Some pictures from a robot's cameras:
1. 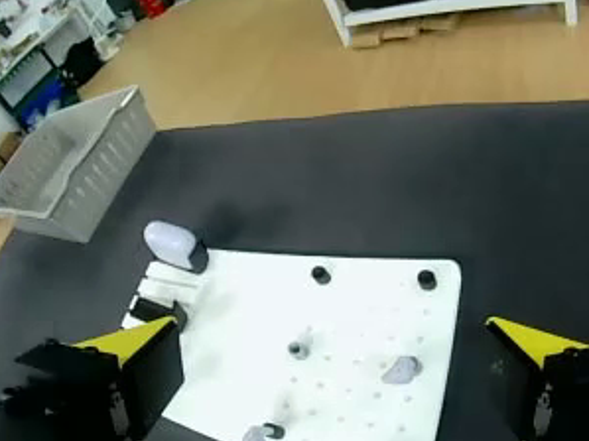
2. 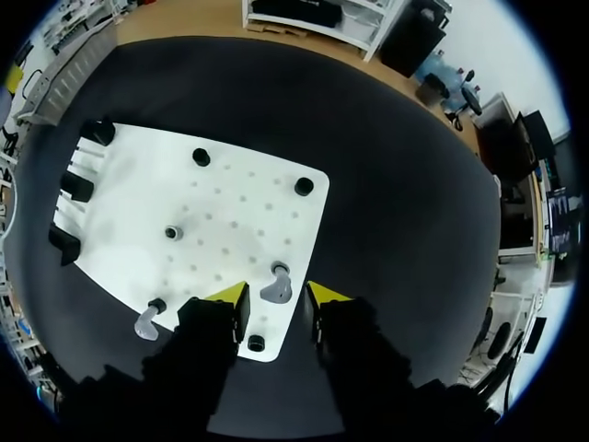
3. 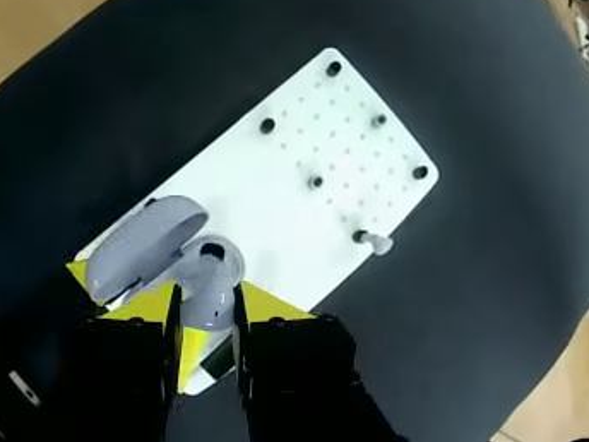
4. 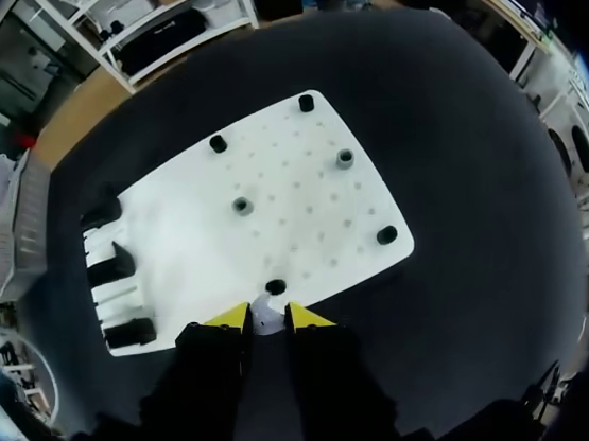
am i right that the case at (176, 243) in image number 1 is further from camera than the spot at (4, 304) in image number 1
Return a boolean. false
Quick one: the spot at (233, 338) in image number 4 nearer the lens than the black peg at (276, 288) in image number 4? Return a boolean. true
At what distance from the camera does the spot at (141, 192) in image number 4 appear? 17.5 cm
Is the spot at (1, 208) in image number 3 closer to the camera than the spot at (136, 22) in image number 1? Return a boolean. true
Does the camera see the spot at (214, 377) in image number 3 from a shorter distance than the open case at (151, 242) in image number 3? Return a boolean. false
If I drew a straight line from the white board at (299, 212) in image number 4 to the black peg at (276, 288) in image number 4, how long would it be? 5.3 cm
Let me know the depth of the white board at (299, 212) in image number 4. 15.5 cm
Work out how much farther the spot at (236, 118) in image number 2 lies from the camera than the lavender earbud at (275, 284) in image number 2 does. 5.2 cm
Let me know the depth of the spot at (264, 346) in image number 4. 14.3 cm
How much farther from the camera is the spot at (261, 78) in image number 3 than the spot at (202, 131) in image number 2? 14.5 cm
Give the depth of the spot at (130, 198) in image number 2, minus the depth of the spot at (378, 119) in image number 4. -4.4 cm
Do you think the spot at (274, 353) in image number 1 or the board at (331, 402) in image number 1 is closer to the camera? the board at (331, 402) in image number 1
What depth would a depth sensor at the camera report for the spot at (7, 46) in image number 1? 297.7 cm
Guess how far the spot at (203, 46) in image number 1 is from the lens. 285.2 cm
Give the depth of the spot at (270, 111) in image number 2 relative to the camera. 16.2 cm
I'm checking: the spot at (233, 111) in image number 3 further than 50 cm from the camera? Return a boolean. false
